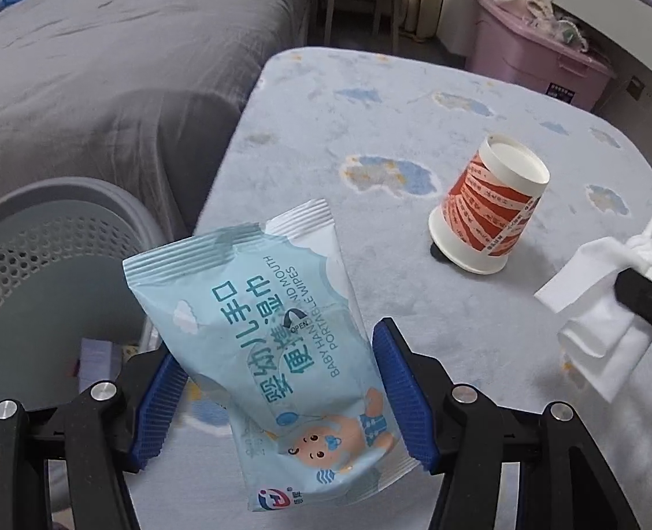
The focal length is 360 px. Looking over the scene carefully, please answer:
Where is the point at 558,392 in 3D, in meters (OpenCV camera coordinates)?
(0.165, 0.092, 0.199)

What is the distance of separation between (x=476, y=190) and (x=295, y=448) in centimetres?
18.8

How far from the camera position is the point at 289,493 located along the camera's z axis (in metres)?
0.096

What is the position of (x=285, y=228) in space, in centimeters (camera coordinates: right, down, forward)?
(-1.4, -1.3, 12.5)

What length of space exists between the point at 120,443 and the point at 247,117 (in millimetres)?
338

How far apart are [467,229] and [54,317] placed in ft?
1.364

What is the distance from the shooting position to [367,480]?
0.107 m

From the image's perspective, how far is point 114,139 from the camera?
0.999 ft

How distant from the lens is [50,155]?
0.305 metres

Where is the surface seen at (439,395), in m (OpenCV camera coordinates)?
(0.029, 0.033, 0.083)

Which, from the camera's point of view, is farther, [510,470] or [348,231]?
[348,231]

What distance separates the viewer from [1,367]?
0.781 ft

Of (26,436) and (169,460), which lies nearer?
(26,436)

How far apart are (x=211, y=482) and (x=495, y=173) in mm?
239

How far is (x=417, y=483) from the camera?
16.4 cm

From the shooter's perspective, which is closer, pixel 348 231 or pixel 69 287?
pixel 348 231

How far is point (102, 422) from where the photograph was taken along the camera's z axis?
61mm

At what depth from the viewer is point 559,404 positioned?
7.2 cm

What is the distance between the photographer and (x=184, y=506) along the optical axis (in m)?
0.142

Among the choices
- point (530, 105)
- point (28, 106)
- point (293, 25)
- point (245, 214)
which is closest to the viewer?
point (245, 214)

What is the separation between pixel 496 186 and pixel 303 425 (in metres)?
0.180

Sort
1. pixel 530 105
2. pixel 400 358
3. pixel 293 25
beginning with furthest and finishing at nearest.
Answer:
pixel 293 25 > pixel 530 105 > pixel 400 358

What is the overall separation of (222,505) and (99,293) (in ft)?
0.905
